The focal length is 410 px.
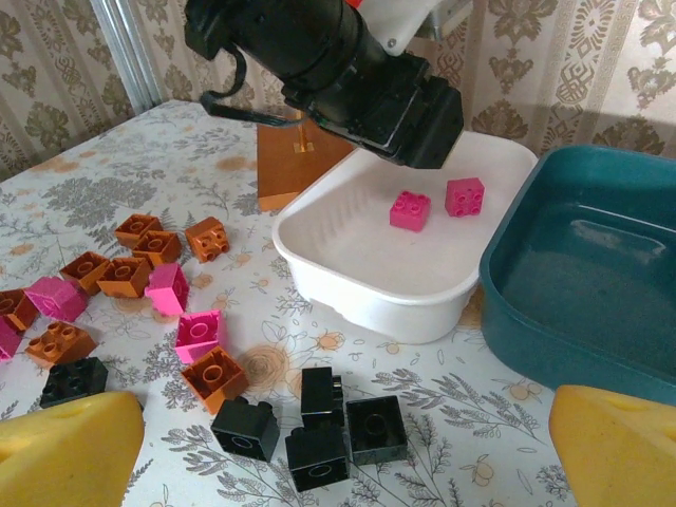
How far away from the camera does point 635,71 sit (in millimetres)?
420

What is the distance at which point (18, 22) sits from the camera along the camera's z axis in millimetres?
589

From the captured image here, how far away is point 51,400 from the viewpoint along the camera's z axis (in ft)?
0.876

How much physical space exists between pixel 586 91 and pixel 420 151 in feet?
0.988

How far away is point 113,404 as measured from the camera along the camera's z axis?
0.084 metres

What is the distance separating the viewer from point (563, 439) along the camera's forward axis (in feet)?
0.294

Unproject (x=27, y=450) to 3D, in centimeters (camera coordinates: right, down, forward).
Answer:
(-5.1, 3.2, 6.6)

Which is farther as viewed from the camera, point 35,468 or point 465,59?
point 465,59

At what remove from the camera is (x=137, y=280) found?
359 mm

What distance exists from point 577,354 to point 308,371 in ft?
0.507

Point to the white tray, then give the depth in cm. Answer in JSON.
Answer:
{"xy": [359, 286], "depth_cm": 26.8}

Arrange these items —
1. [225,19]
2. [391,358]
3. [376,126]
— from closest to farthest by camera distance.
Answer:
[225,19], [376,126], [391,358]

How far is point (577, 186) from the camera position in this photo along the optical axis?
0.392m

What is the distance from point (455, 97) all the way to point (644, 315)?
0.217 meters

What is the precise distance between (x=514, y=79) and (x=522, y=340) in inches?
14.12

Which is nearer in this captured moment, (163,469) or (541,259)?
(163,469)

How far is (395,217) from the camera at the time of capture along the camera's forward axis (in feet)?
1.335

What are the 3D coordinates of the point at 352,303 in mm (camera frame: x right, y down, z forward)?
(8, 35, 289)
